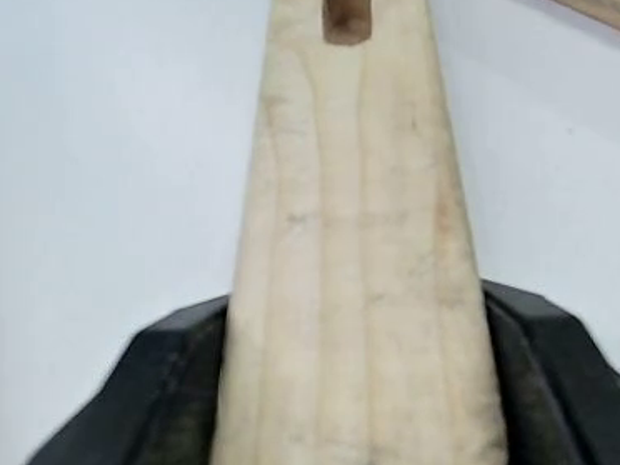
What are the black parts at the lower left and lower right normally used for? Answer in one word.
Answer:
Gripping
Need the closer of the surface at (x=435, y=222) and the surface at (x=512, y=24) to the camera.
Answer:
the surface at (x=435, y=222)
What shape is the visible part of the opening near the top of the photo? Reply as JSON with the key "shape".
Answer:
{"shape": "rectangular with rounded corners"}
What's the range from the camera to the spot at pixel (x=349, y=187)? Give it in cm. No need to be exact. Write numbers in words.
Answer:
ten centimetres
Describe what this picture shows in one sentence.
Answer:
A pale wooden piece with a slot in it lies between two black gripper fingers over a plain white surface, with a bit of another brownish piece at the top right corner.
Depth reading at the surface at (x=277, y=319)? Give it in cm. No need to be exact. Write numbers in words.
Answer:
eight centimetres
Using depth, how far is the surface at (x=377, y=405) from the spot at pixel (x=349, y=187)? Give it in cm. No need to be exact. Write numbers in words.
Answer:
four centimetres
